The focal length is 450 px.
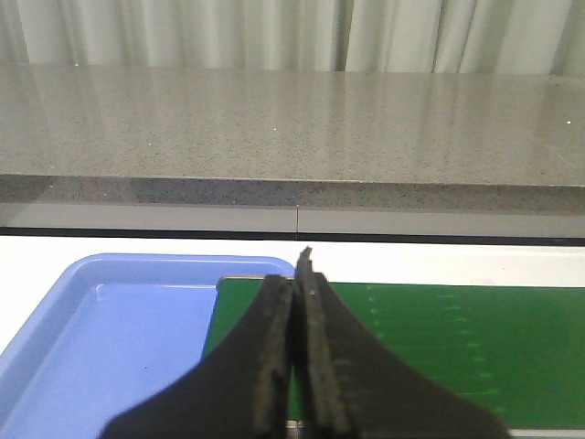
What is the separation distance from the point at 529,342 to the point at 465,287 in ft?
0.246

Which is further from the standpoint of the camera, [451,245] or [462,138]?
[462,138]

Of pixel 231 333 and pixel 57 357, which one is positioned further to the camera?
pixel 57 357

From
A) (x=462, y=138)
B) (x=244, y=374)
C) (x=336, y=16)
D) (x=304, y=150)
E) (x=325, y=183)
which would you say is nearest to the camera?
(x=244, y=374)

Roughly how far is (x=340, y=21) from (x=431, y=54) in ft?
0.792

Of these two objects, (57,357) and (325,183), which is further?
(325,183)

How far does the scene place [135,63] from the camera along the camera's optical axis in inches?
45.86

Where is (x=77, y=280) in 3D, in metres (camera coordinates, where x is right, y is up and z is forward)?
(-0.241, -0.090, 0.503)

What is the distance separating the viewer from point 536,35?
111.0 centimetres

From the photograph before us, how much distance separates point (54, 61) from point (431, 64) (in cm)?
95.6

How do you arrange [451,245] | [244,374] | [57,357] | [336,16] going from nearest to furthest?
1. [244,374]
2. [57,357]
3. [451,245]
4. [336,16]

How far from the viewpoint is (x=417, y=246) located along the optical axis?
2.024 ft

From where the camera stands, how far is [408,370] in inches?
2.66

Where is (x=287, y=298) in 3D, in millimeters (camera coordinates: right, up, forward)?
(-1, -23, 103)

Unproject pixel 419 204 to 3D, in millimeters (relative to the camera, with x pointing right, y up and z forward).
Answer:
(165, -7, 590)

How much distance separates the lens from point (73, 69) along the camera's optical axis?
1.110 meters

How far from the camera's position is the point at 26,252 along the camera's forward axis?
0.588 m

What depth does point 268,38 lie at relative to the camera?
1107 millimetres

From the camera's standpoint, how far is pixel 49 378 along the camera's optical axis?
1.354 feet

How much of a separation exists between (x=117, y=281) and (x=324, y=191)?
275 millimetres

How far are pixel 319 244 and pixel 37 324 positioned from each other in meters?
0.342

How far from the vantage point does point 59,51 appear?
1.147 meters

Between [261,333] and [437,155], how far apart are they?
621 millimetres
